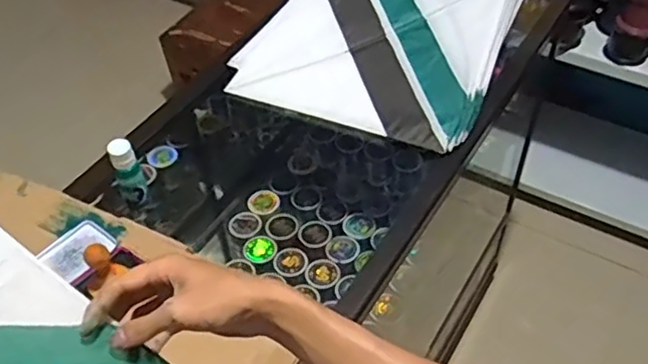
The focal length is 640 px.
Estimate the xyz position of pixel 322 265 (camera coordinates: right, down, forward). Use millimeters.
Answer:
(-1, 138, 1051)

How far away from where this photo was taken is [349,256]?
1059 millimetres

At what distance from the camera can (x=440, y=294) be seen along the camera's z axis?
1345 mm

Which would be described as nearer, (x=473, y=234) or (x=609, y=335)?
(x=473, y=234)

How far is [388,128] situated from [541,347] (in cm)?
156.9

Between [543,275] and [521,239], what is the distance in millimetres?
144

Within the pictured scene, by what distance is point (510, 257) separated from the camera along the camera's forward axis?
2.129 m

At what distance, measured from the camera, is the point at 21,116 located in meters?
2.698

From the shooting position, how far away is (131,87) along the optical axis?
2602 millimetres

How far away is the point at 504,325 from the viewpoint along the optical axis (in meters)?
2.216

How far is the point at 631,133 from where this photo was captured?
7.043 ft

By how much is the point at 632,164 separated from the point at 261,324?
1938 millimetres

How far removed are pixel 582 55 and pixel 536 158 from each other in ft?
1.629

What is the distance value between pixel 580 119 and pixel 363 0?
54.69 inches

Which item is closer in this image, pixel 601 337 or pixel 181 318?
pixel 181 318

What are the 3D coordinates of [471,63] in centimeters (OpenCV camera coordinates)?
(21.8, -17.5, 95.7)

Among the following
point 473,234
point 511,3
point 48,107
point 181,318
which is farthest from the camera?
point 48,107

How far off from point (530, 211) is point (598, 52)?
1.957 feet

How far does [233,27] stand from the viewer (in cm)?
207.4

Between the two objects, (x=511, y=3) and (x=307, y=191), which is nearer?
(x=511, y=3)

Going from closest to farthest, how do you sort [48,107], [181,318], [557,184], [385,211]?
[181,318] < [385,211] < [557,184] < [48,107]

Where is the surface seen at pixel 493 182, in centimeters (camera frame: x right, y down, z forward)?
(52.5, 0.2, 197.5)

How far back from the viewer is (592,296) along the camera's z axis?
205.1 cm
